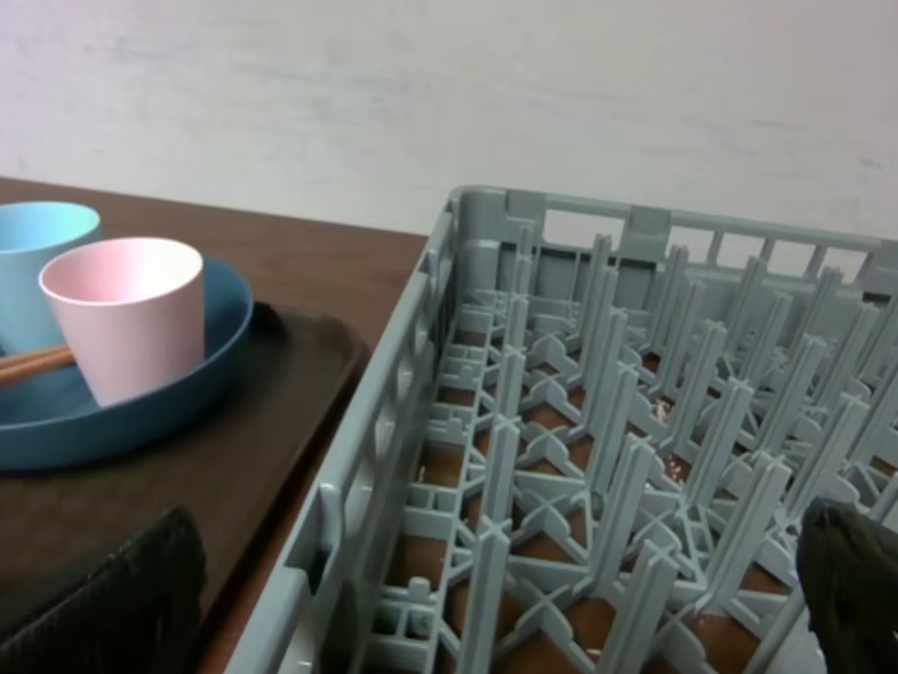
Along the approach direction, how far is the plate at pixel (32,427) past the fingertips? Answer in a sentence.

The along-axis distance from the fingertips to the plate at pixel (32,427) works out to 6.0 inches.

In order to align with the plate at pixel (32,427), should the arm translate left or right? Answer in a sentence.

To grasp the plate at pixel (32,427), the jaws have to slide left.

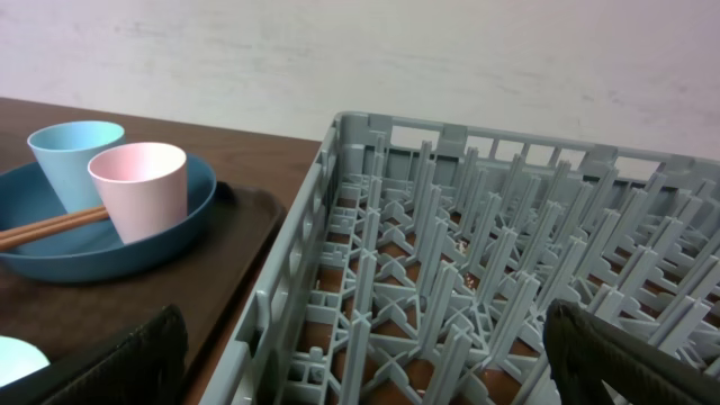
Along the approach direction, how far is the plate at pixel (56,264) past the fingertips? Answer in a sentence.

The along-axis distance from the fingertips to the plate at pixel (56,264) works out to 6.0 inches.

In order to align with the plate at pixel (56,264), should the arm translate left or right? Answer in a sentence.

To grasp the plate at pixel (56,264), the jaws have to slide left.

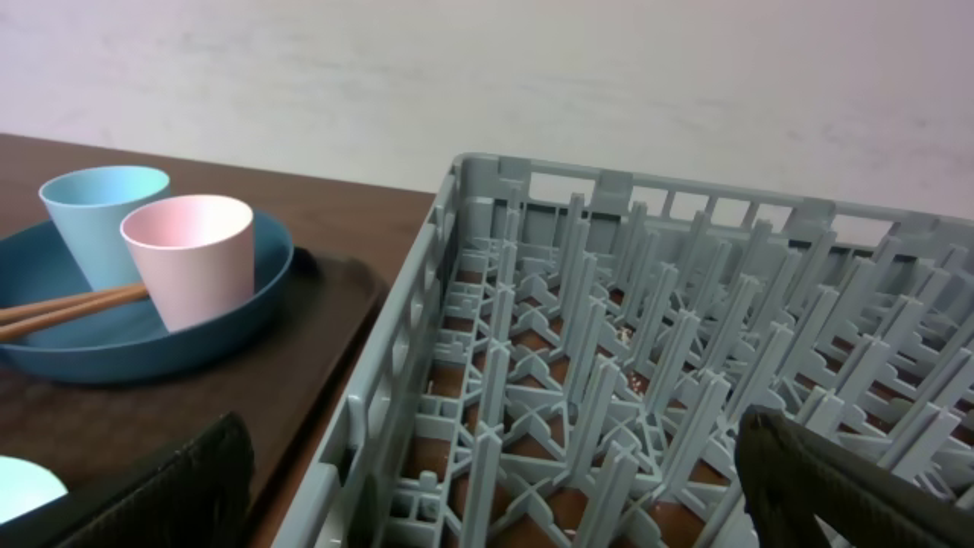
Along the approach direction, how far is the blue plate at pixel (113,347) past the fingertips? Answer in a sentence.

The along-axis distance from the fingertips to the blue plate at pixel (113,347) works out to 6.0 inches.

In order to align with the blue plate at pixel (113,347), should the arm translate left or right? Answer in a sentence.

To grasp the blue plate at pixel (113,347), the jaws have to slide left.

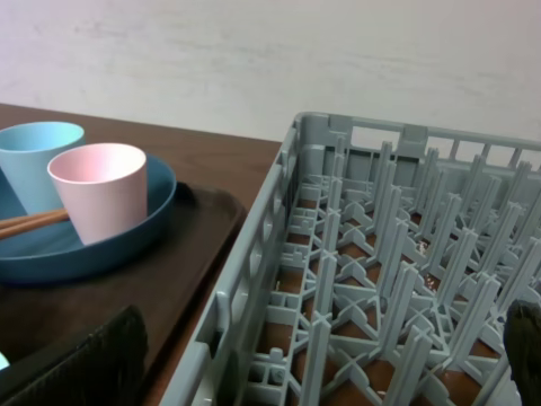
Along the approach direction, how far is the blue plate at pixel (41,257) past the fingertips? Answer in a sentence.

The along-axis distance from the fingertips to the blue plate at pixel (41,257) works out to 6.0 inches.

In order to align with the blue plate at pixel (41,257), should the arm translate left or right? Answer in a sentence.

To grasp the blue plate at pixel (41,257), the jaws have to slide left.

